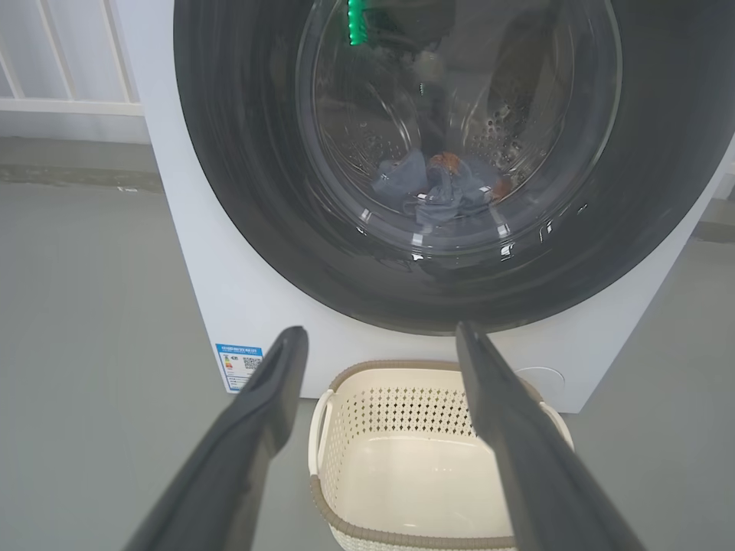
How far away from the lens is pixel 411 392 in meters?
0.516

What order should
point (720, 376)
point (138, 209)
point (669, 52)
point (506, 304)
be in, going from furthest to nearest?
point (138, 209)
point (720, 376)
point (506, 304)
point (669, 52)

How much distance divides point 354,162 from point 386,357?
262mm

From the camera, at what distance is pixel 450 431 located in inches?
21.39

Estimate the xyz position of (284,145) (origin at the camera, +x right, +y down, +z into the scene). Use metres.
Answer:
(-0.079, -0.123, 0.355)

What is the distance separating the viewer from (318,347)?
0.508m

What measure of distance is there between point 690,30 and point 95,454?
2.605 feet

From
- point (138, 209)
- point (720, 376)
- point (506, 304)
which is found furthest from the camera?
point (138, 209)

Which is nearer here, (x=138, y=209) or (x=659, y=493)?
(x=659, y=493)

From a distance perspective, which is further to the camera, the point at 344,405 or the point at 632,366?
the point at 632,366

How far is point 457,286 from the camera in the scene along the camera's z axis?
0.398 m

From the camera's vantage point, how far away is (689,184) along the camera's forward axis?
0.969 ft

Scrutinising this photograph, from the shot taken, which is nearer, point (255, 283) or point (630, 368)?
point (255, 283)

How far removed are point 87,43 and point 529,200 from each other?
1.114 m

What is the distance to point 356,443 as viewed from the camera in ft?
1.749

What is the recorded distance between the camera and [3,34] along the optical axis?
89.6 cm

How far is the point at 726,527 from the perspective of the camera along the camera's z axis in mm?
431

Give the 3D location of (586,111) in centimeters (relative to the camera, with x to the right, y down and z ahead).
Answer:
(20.4, -15.3, 32.5)

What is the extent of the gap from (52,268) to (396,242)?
2.595 ft

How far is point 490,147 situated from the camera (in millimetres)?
400

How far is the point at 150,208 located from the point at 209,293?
26.19 inches

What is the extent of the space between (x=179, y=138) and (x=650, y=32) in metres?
0.421

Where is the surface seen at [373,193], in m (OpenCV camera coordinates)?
(0.008, -0.100, 0.451)
